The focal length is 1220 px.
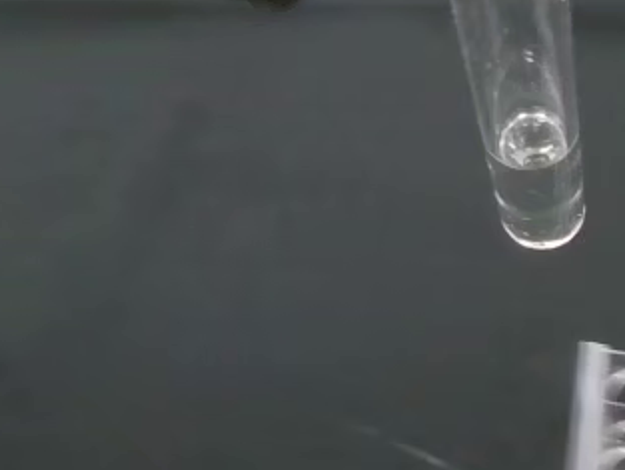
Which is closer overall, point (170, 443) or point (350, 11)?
point (170, 443)

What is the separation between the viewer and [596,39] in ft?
1.720

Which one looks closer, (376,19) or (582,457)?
(582,457)

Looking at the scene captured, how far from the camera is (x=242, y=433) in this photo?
1.507 ft

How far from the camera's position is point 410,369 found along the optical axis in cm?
45.9

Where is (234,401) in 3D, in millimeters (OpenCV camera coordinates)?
(-30, 63, 467)

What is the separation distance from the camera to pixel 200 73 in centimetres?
55.9

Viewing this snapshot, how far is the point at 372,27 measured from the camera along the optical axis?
0.552m

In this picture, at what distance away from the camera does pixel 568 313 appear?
1.505 ft

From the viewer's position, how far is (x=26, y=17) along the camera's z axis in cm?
60.0

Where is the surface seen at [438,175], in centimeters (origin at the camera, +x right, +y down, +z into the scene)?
(5.2, -2.5, 50.3)

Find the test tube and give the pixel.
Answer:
(526, 111)

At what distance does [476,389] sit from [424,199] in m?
0.087

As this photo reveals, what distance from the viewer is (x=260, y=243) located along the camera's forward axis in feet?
1.648

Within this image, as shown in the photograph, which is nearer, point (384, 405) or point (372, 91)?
point (384, 405)

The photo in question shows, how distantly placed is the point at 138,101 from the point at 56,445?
0.547 ft

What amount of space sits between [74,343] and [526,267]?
0.599 ft

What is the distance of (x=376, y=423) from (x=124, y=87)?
0.210 metres
